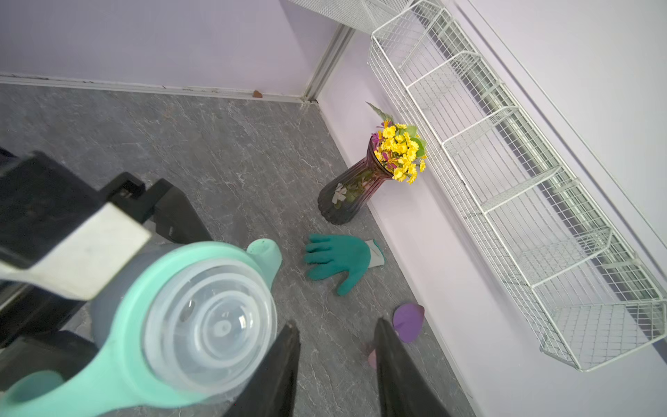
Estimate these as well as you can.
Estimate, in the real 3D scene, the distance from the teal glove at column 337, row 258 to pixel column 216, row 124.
roughly 39.0 cm
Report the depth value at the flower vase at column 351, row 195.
roughly 50.8 cm
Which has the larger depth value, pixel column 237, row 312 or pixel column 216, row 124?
pixel column 216, row 124
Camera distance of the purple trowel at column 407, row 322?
roughly 55.7 cm
